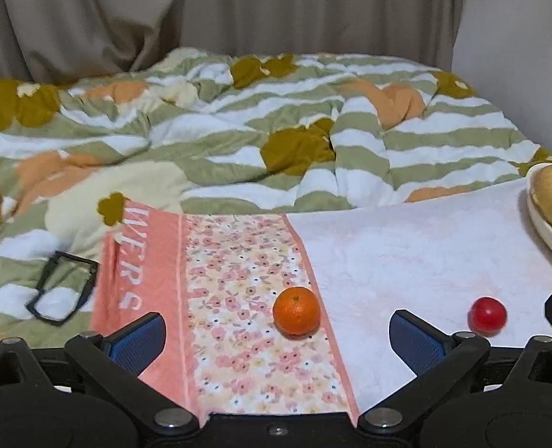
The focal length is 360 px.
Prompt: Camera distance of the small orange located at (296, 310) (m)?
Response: 0.251 m

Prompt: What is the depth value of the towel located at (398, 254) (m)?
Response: 0.317 m

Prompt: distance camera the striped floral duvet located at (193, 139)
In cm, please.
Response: 76.9 cm

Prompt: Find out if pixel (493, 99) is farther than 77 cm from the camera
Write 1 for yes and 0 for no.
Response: 1

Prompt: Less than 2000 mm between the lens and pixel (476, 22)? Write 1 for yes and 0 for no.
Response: 1

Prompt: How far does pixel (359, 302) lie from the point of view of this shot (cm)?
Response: 28.3 cm

